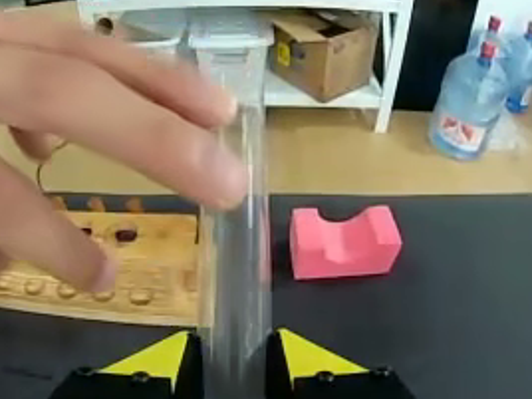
Prompt: Do you know how wide the pink notched block seen at (348, 241) is in cm? Round it. Return JSON.
Response: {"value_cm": 5}

Prompt: how far away is the pink notched block seen at (348, 241) from the camera in this shot
In cm, please. Round it. Return JSON.
Response: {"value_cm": 32}

